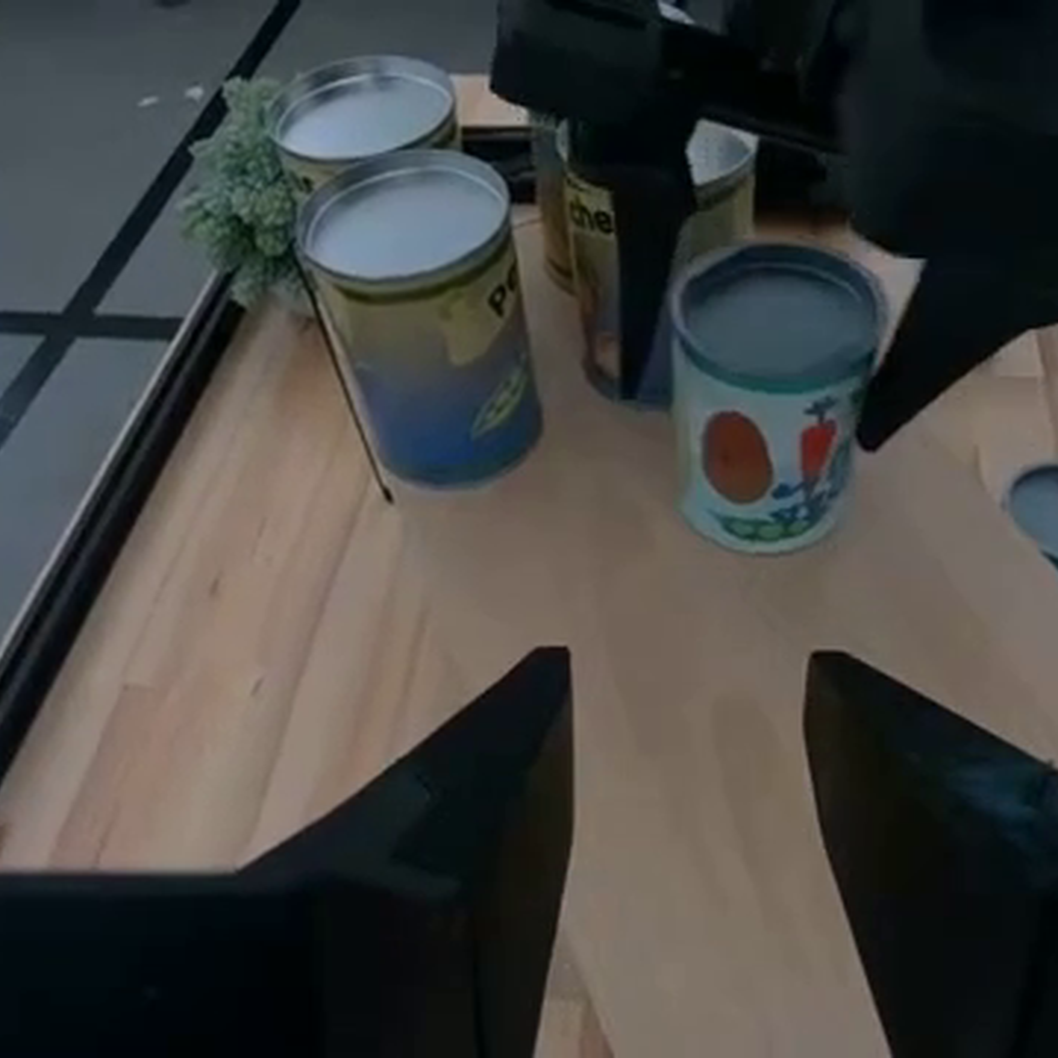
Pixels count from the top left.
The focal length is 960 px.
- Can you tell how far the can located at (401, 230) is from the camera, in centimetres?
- The camera is 29.5 cm from the can located at (401, 230).
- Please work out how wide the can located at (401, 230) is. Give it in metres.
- Around 0.062 m, I'd say.
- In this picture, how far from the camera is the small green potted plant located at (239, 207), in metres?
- I'd estimate 0.549 m.
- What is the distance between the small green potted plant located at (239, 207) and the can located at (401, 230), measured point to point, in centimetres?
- I get 31.2 cm.
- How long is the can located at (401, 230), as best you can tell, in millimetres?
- I'd guess 114 mm.
